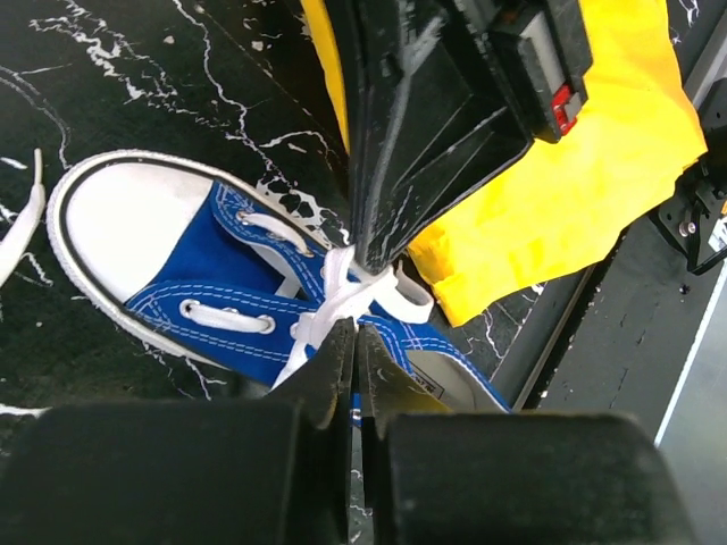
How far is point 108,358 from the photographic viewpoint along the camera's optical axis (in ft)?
0.711

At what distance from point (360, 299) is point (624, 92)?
0.288m

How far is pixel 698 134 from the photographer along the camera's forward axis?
1.138 feet

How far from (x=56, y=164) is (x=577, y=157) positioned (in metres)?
0.311

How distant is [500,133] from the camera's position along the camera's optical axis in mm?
164

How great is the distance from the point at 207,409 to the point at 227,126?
9.66 inches

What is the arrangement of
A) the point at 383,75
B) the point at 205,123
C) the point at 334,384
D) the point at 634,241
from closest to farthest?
the point at 334,384 < the point at 383,75 < the point at 205,123 < the point at 634,241

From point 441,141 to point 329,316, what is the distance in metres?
0.074

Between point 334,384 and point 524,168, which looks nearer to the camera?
point 334,384

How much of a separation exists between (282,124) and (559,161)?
18.2cm

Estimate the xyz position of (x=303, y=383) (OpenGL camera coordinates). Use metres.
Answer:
(-0.013, -0.022, -0.091)

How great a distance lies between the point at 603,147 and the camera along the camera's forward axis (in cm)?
31.5

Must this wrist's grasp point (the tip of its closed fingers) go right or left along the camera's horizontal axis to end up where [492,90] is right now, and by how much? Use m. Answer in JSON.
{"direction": "right", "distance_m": 0.043}

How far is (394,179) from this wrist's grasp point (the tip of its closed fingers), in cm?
5.5

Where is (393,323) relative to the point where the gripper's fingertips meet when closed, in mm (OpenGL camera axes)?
(16, -3, -63)

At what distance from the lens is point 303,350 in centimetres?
19.1

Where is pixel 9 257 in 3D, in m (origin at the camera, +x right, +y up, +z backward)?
(-0.161, 0.009, -0.199)

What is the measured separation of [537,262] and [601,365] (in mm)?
116

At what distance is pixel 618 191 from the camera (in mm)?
306

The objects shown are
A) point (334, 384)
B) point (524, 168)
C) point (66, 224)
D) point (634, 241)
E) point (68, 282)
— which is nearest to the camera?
point (334, 384)

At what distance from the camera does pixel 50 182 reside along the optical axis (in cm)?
21.3

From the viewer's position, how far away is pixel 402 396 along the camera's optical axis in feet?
0.275

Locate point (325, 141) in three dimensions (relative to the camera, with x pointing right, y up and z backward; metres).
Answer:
(-0.025, 0.084, -0.274)

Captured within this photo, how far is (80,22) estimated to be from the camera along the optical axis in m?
0.225

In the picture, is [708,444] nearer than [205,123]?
No

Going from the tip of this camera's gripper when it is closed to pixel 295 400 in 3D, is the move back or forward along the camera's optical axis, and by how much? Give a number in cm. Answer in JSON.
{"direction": "back", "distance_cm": 6.9}

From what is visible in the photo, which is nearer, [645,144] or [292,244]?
[292,244]
